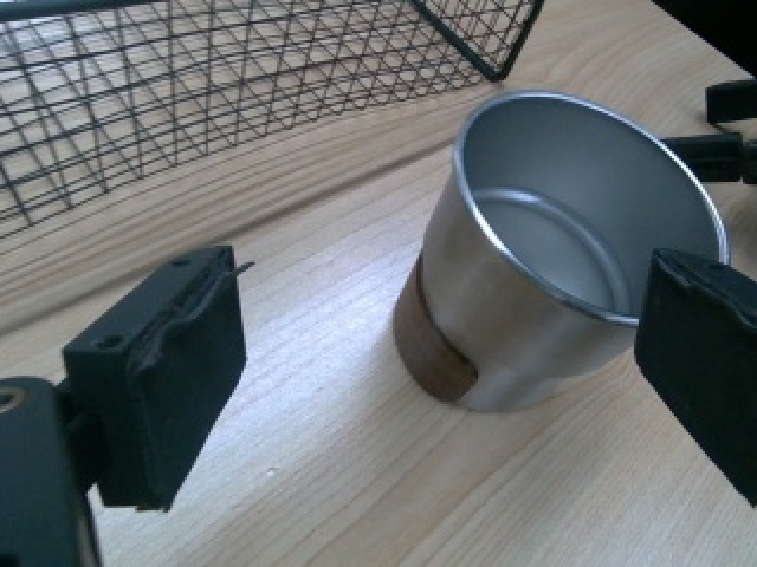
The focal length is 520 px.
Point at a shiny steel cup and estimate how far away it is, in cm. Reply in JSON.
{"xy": [571, 194], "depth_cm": 18.0}
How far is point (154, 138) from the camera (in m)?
0.211
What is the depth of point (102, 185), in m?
0.193
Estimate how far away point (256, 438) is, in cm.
16.1
